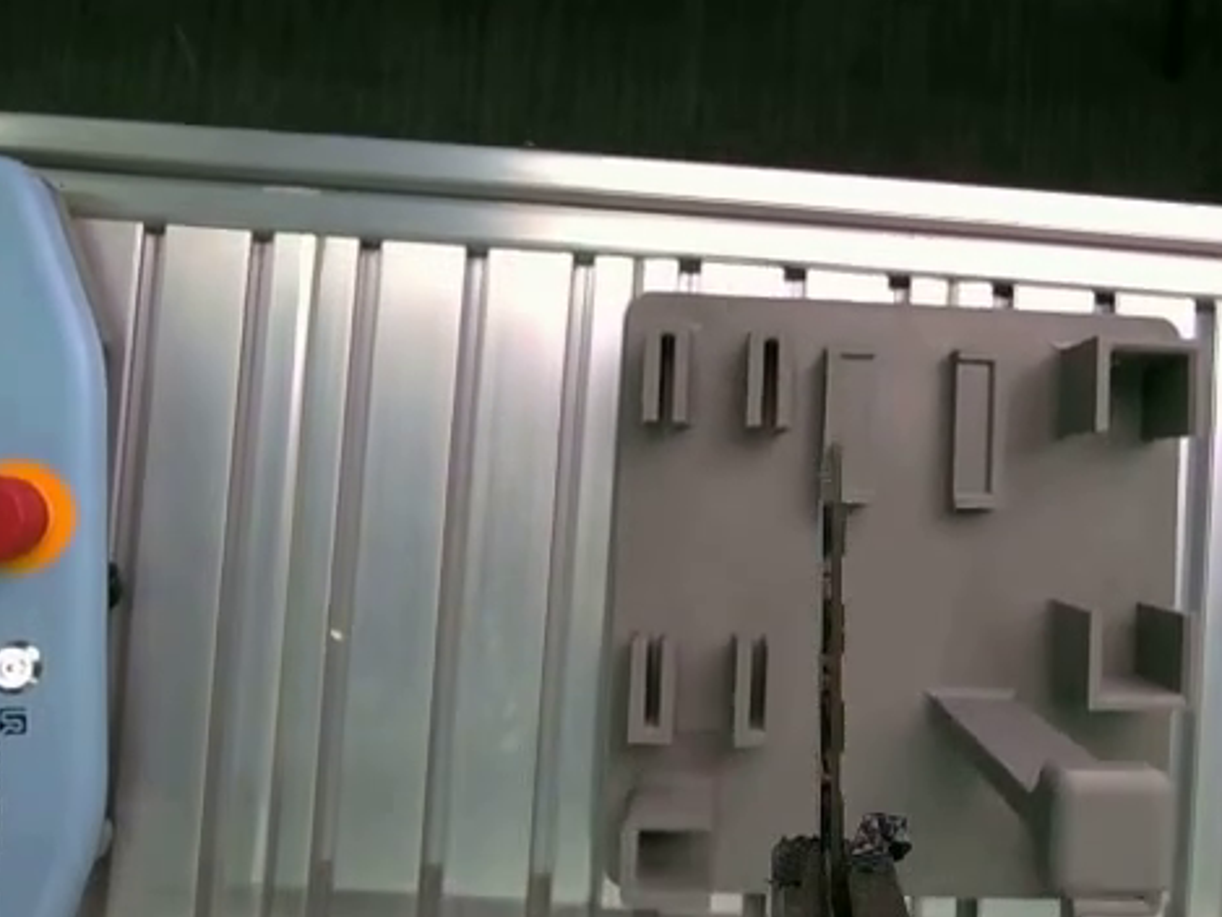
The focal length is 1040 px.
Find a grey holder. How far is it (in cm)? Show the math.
Position in the image: (1020, 665)
Opposite edges: (609, 599), (1177, 610)
Span in the image = √((1177 − 609)² + (610 − 599)²) = 568 px
Physical span ≈ 20.0 cm
Distance = focal length × physical span / span in the image = 1040 × 20.0 / 568 = 36.6 cm
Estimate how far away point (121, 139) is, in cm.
37.3
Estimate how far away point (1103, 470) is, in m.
0.383
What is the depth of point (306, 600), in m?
0.374
